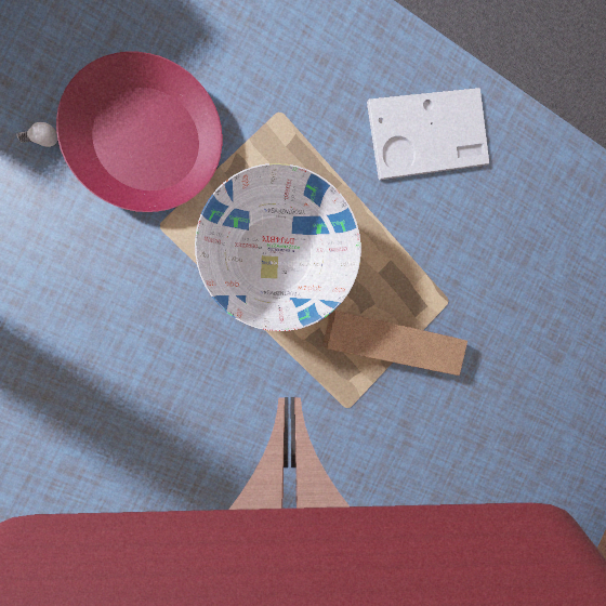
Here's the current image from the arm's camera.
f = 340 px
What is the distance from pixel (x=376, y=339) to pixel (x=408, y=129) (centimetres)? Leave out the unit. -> 31.0
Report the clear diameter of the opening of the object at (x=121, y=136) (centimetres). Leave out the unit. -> 19.0
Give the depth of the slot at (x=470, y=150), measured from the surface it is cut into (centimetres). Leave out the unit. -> 0.6
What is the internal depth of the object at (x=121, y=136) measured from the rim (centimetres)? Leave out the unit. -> 2.0
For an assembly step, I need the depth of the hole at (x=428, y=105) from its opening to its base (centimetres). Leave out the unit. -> 0.7
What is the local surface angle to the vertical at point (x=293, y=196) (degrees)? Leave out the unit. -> 36
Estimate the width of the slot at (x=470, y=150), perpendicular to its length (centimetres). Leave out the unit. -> 1.7
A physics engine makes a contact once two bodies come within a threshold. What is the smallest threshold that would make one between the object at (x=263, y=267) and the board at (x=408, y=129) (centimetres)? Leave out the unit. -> 10.9
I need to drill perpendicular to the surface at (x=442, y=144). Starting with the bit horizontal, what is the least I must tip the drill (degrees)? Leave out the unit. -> 90
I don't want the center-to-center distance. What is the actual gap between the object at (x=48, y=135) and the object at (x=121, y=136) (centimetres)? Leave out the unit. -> 1.0
